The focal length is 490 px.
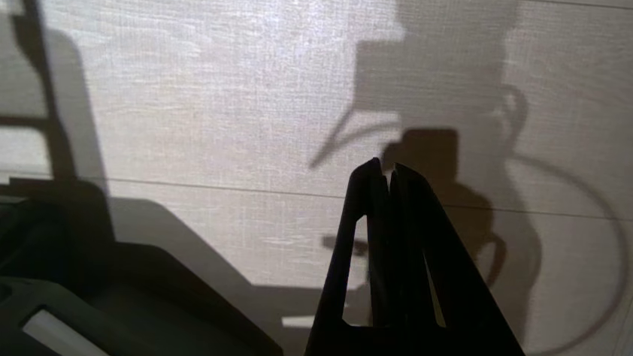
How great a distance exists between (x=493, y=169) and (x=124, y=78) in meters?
0.359

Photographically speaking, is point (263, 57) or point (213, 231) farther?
point (213, 231)

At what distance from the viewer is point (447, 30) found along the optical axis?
0.426m

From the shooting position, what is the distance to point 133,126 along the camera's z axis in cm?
48.3

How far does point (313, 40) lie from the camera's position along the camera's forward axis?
17.35 inches

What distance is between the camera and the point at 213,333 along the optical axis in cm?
49.0

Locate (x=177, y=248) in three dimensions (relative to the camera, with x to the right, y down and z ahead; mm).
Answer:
(-147, 76, 526)

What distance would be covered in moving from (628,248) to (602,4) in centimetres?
24.7

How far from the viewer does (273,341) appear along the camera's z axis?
0.557 metres

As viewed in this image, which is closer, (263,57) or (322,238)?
(263,57)

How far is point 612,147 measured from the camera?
1.465 ft

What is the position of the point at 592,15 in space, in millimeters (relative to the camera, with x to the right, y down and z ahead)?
(240, -142, 410)

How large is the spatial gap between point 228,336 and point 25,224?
21.4 centimetres

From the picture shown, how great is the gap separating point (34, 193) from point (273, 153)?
252mm

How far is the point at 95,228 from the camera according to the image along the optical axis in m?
0.526

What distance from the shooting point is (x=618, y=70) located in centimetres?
42.3

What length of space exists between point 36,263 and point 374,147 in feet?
1.064

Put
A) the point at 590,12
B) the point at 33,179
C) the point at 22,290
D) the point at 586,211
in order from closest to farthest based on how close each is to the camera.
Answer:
the point at 22,290 → the point at 590,12 → the point at 586,211 → the point at 33,179

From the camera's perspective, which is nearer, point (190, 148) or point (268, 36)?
point (268, 36)

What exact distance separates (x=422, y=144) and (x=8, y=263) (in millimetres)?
370

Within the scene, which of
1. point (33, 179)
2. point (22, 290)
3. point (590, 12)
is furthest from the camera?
point (33, 179)

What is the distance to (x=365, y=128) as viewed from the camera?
463 mm

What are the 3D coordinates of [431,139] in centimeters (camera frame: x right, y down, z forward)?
(11.0, -3.7, 46.0)
